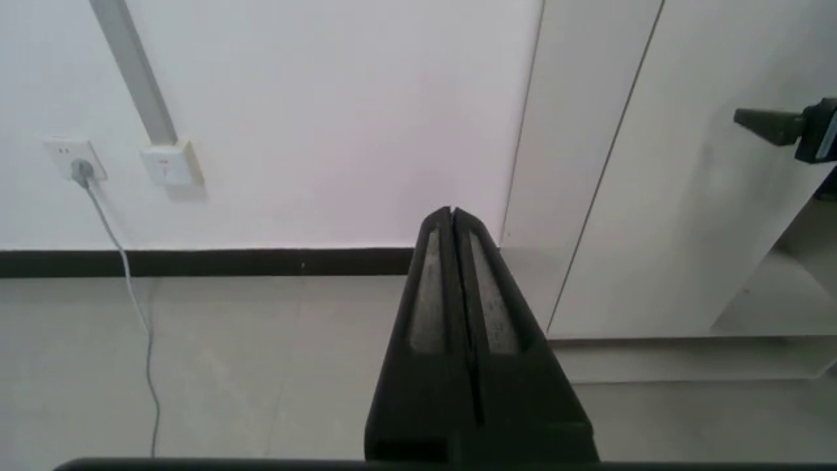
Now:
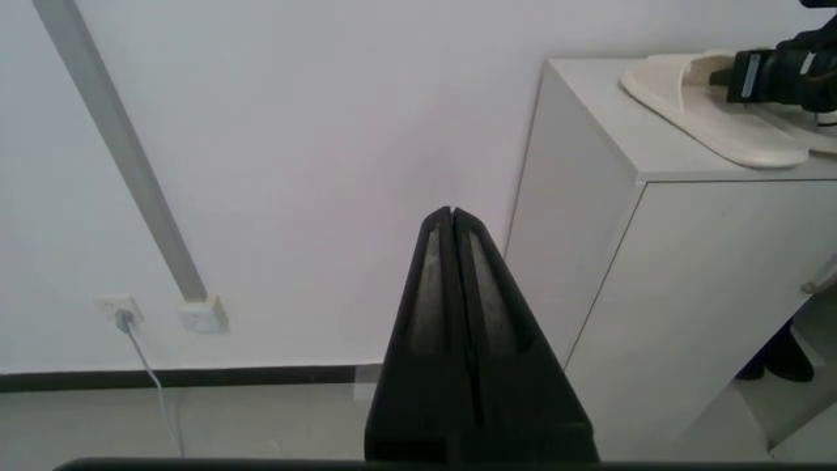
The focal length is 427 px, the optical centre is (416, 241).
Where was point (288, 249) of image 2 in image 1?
[269, 66]
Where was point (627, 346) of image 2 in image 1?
[704, 76]
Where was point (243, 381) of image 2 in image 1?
[225, 270]
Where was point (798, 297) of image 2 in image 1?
out of view
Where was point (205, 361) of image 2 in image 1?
[181, 241]
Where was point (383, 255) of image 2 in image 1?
[383, 78]
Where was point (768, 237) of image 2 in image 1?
out of view
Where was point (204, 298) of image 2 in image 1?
[174, 142]
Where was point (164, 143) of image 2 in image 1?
out of view
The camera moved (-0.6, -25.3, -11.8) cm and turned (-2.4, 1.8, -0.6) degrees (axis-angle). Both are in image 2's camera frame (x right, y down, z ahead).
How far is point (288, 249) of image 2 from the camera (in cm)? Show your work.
Same point in image 1: (269, 66)
Lens distortion: small
Without the rotation = (269, 66) rotated by (2.4, -1.8, 0.6) degrees = (253, 41)
Parallax in y = 41 − 249 = -208 px
Pixels from centre = 41 − 241 = -200 px
Depth = (focal length × move down − pixels from centre × move ahead) / parallax = (427 × (-25.3) − (-200) × (-11.8)) / (-208) = (-10803.1 − 2360) / (-208) = -13163.1 / (-208) = 63.3 cm
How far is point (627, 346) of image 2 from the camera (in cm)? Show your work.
Same point in image 1: (704, 76)
Lens distortion: small
Without the rotation = (704, 76) rotated by (2.4, -1.8, 0.6) degrees = (691, 62)
Parallax in y = 62 − 346 = -284 px
Pixels from centre = 62 − 241 = -179 px
Depth = (focal length × move down − pixels from centre × move ahead) / parallax = (427 × (-25.3) − (-179) × (-11.8)) / (-284) = (-10803.1 − 2112.2) / (-284) = -12915.3 / (-284) = 45.5 cm
